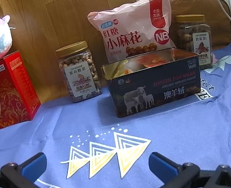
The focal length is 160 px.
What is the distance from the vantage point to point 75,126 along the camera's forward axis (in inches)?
12.86

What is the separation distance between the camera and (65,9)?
42.8 cm

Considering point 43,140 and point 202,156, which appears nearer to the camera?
point 202,156

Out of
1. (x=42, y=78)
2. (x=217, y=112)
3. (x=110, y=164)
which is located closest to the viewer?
(x=110, y=164)

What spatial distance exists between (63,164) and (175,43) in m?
0.45

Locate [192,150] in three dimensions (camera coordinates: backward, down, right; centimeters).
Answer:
(-20.6, 7.7, 11.4)

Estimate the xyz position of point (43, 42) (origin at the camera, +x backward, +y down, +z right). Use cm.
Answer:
(-46.0, -16.8, -22.0)

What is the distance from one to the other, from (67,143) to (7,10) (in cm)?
46.1

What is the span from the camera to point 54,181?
0.665 feet

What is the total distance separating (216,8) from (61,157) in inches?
26.56

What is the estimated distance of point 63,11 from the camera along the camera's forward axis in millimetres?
430

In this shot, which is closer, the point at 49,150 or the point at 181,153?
the point at 181,153

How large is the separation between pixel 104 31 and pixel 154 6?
6.34 inches

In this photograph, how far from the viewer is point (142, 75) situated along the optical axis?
0.30 metres

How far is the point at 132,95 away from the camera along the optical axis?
30.9 cm

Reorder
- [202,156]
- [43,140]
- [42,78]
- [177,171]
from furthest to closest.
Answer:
[42,78] > [43,140] > [202,156] > [177,171]

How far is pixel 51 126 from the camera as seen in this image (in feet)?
1.14

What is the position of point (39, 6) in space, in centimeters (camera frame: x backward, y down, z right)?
(-40.9, -27.5, -22.1)

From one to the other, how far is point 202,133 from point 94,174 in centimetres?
17.9

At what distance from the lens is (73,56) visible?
1.345 ft

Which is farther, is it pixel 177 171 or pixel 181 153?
pixel 181 153

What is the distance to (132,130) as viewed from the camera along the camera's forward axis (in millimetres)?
275
